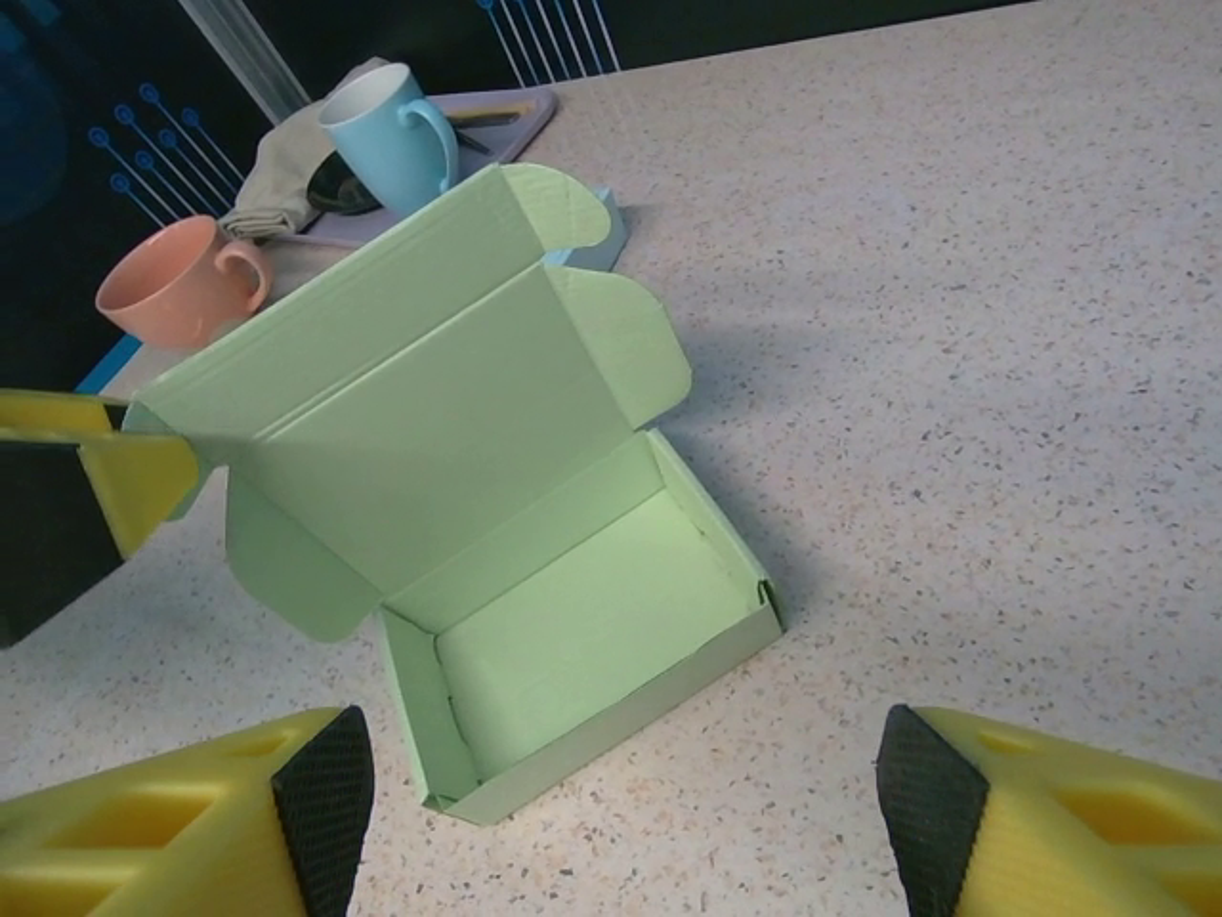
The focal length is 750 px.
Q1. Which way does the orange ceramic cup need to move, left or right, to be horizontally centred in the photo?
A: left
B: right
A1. B

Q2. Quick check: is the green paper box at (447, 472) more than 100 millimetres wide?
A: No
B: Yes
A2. B

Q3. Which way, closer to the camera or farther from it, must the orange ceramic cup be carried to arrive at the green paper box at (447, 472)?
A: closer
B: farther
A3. A

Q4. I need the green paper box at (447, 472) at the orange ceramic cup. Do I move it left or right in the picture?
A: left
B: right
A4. A

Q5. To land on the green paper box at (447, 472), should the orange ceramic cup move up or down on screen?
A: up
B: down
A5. B

